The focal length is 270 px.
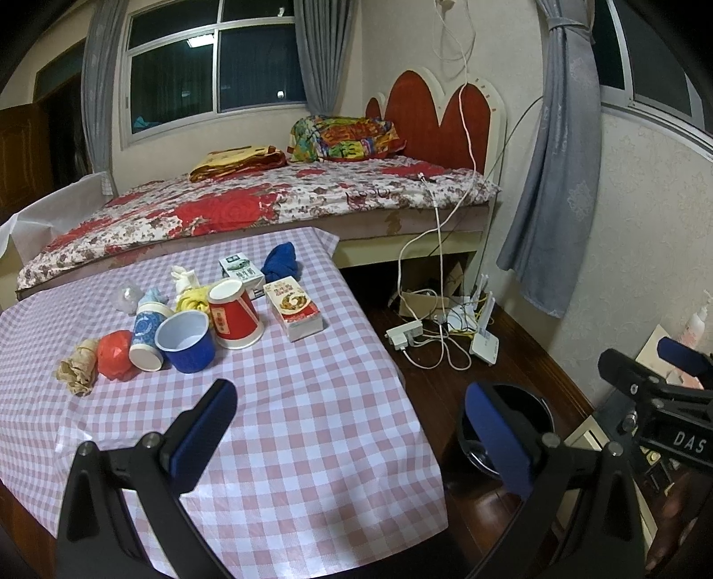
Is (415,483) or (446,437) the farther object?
(446,437)

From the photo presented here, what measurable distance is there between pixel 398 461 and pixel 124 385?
379 millimetres

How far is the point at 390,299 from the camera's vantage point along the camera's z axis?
1111 mm

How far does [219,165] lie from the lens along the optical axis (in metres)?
1.10

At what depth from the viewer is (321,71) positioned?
1569mm

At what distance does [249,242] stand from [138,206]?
0.71 m

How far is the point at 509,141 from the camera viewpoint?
0.76m

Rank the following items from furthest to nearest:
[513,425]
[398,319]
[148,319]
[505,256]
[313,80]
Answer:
[313,80]
[398,319]
[505,256]
[148,319]
[513,425]

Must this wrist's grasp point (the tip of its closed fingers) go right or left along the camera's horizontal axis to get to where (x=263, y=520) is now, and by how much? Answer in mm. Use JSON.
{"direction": "left", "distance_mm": 78}

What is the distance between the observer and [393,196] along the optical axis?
77.4 cm

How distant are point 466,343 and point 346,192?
69.7 centimetres

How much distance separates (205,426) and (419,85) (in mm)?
1612

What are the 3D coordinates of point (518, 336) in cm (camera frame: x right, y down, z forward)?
(67.6, 12.9, 92.7)

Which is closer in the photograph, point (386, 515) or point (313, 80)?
point (386, 515)

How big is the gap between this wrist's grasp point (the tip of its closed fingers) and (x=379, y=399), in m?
0.18

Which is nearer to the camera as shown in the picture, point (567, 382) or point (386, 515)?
point (386, 515)

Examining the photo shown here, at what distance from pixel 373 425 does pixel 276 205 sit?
629 mm

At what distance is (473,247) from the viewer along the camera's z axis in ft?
3.36

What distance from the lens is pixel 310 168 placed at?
113.0 cm

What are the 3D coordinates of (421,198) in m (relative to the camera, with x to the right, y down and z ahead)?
(0.232, -0.335, 0.798)

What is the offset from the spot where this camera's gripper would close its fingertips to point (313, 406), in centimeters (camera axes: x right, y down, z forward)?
(-3.7, 7.4, 14.2)

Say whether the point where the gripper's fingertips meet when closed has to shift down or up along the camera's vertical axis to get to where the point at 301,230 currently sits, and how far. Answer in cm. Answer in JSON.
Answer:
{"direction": "up", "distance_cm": 22.8}

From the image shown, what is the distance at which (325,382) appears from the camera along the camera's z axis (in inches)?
11.74

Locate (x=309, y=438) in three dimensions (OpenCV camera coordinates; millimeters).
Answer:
(-40, 137, 251)

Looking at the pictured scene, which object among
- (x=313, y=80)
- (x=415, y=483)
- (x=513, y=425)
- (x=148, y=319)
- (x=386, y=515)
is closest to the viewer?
(x=513, y=425)

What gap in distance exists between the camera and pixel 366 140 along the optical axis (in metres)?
1.34

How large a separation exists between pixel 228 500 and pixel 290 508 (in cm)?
6.2
